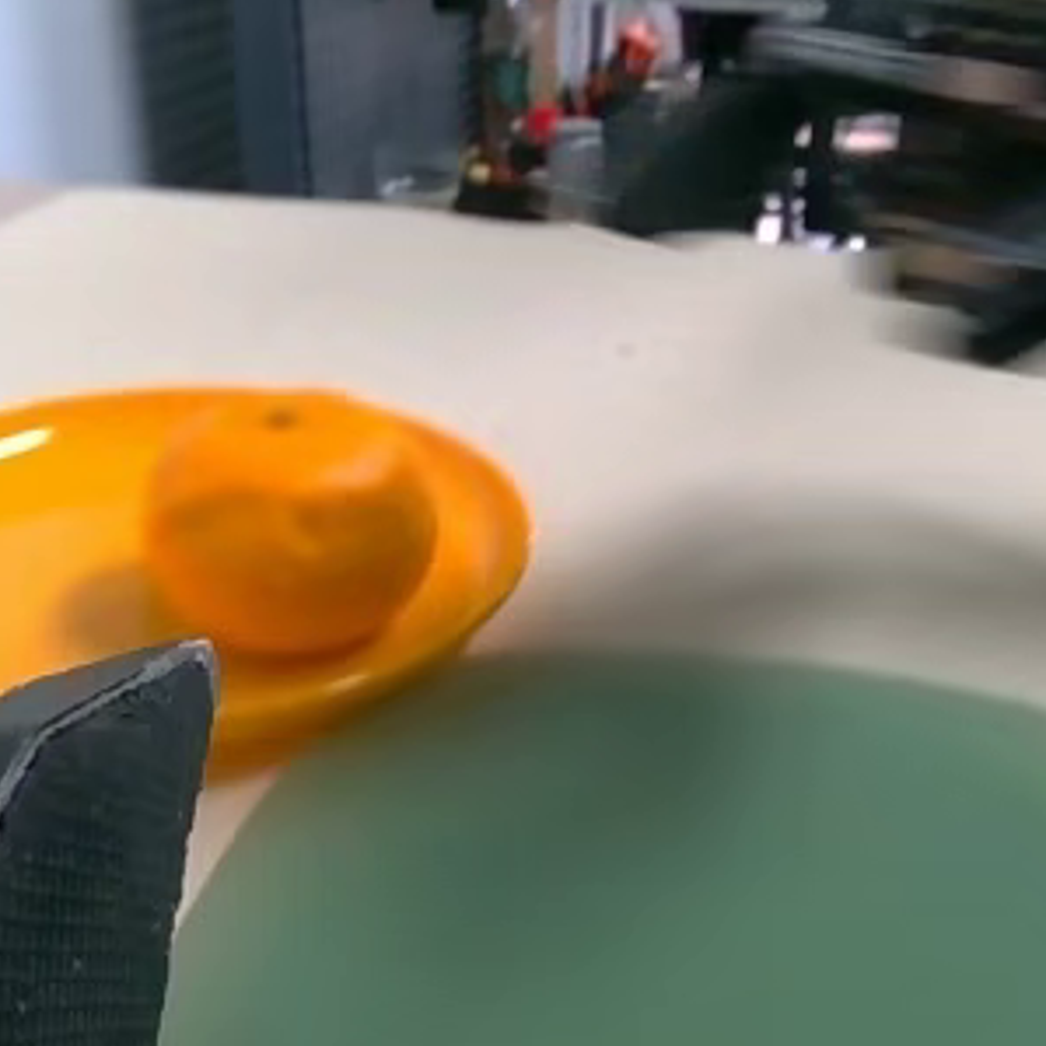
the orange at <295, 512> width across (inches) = 2.7
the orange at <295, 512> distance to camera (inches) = 12.5
